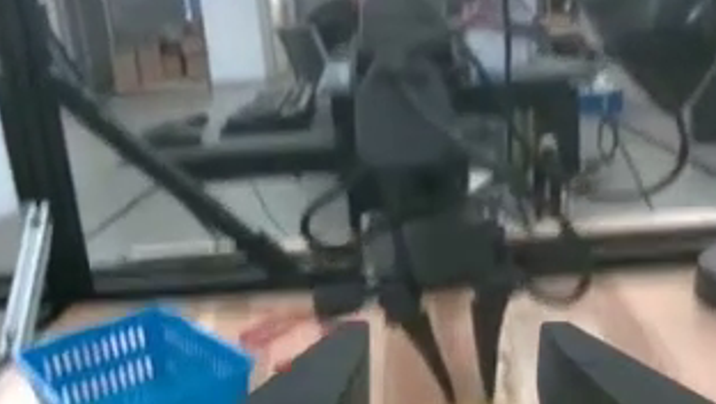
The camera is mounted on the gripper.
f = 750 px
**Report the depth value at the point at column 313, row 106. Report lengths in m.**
1.40

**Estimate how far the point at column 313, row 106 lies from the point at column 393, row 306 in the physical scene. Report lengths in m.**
0.92

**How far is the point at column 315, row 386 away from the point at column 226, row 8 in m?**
3.78

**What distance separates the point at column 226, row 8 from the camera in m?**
3.68

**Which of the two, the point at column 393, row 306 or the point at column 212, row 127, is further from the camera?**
point at column 212, row 127

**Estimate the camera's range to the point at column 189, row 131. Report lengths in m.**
1.30

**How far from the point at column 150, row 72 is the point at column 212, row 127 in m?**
2.64

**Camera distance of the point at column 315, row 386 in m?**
0.08

